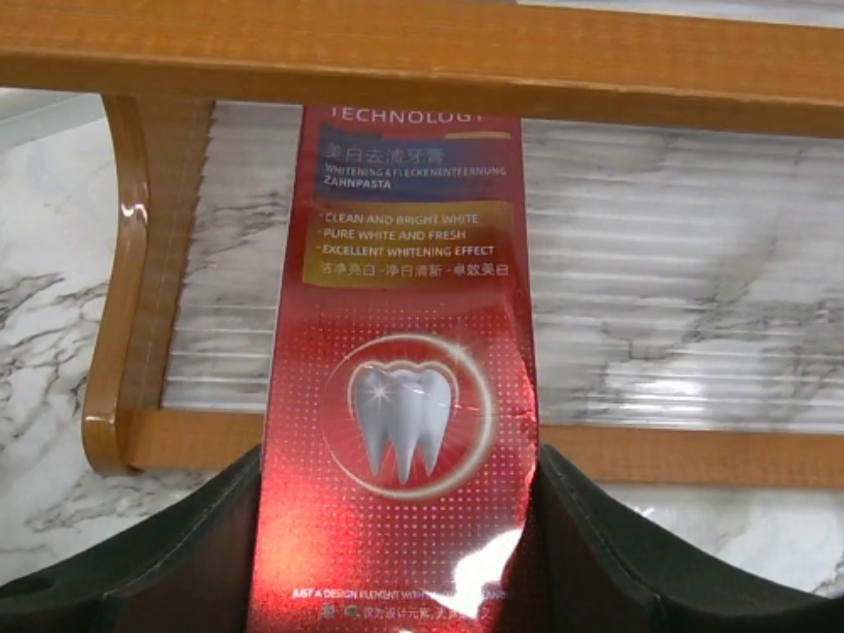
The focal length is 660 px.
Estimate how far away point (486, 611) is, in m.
0.118
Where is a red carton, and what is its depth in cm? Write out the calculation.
Position in the image: (397, 562)
Edges: (270, 388), (534, 388)
Size in the image = 534 - 270 = 264 px
Real size ≈ 5.3 cm
Distance = focal length · real size / size in the image = 660 · 5.3 / 264 = 13.2 cm
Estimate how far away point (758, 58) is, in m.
0.123
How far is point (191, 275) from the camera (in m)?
0.271
